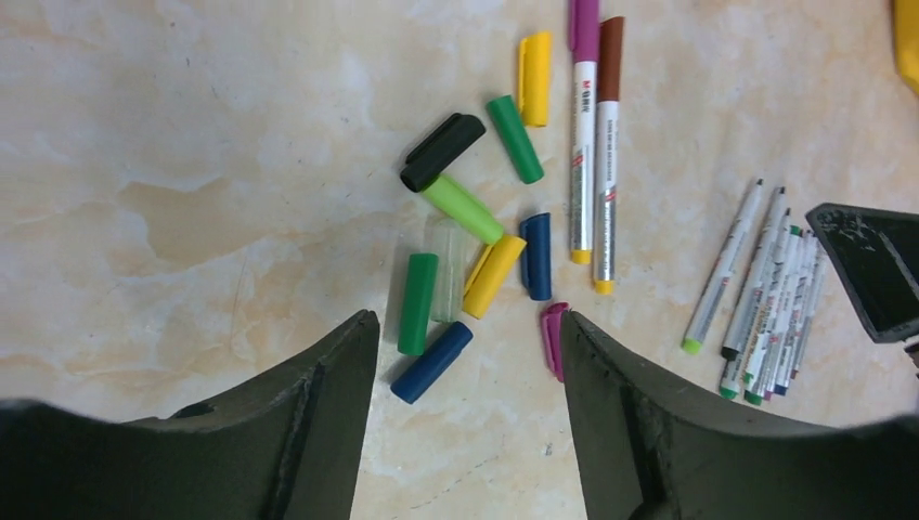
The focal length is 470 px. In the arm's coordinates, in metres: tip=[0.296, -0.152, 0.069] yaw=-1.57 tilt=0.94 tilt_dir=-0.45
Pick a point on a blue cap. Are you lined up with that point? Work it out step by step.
Blue cap: pixel (413, 384)
Where the gripper would land if it went straight down: (407, 302)
Gap right in the picture ≈ 0.004 m
Gap up in the picture ≈ -0.034 m
Picture right, in the arm's axes = (cos(yaw), sin(yaw)) = (cos(-1.57), sin(-1.57)) = (0.001, -1.000)
Picture up, in the arm's axes = (-sin(yaw), cos(yaw)) = (1.000, 0.001)
Move = gap right × picture right + gap up × picture up = 0.004 × (0.001, -1.000) + (-0.034) × (1.000, 0.001) = (-0.034, -0.004) m
New position = tip + move = (0.296, -0.152) + (-0.034, -0.004) = (0.262, -0.156) m
Length of the move = √((-0.034)² + (-0.004)²) = 0.034 m
Lined up (within 0.02 m)? 0.034 ≥ 0.02, so no
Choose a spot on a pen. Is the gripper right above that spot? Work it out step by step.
Pen: pixel (579, 26)
Where the gripper would land if it went straight down: (407, 302)
Gap right in the picture ≈ 0.089 m
Gap up in the picture ≈ 0.129 m
Picture right, in the arm's axes = (cos(yaw), sin(yaw)) = (cos(-1.57), sin(-1.57)) = (0.001, -1.000)
Picture up, in the arm's axes = (-sin(yaw), cos(yaw)) = (1.000, 0.001)
Move = gap right × picture right + gap up × picture up = 0.089 × (0.001, -1.000) + 0.129 × (1.000, 0.001) = (0.129, -0.089) m
New position = tip + move = (0.296, -0.152) + (0.129, -0.089) = (0.425, -0.241) m
Length of the move = √(0.129² + (-0.089)²) = 0.157 m
Lined up (within 0.02 m)? 0.157 ≥ 0.02, so no
